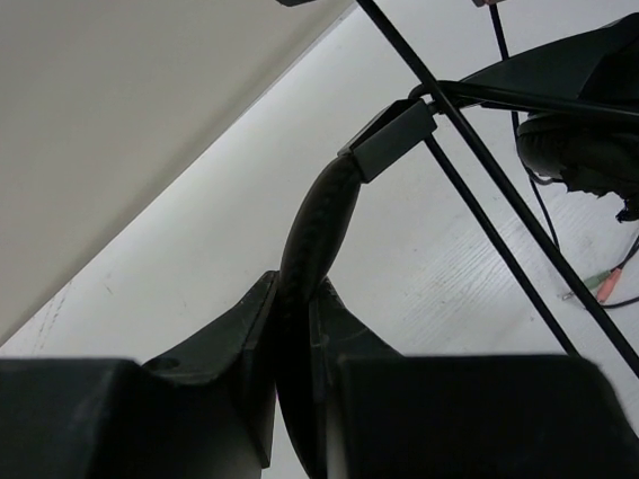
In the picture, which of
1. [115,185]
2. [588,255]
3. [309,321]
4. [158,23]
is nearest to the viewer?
[309,321]

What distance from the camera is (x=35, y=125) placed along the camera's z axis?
1.593ft

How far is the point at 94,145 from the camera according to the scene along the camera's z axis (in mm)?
544

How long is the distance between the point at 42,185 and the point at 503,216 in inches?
21.20

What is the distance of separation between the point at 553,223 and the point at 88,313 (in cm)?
59.2

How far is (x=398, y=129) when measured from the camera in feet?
0.384

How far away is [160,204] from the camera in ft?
2.071

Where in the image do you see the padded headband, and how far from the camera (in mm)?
(318, 222), 118 mm

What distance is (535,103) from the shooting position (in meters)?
0.111

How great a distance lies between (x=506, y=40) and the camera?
528mm

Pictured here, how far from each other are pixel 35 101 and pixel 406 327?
1.520 ft

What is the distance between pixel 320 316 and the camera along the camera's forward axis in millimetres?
104

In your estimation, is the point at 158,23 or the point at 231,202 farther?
the point at 231,202

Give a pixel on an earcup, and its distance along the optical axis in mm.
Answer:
[594, 126], 113 mm

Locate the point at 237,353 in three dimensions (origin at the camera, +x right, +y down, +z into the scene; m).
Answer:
(-0.015, 0.021, 0.080)

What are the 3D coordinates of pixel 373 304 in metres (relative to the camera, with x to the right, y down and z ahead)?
(0.058, 0.070, 0.476)

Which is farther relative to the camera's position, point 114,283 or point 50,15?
point 114,283

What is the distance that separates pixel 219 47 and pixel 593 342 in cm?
53.8

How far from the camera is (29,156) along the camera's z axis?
19.75 inches
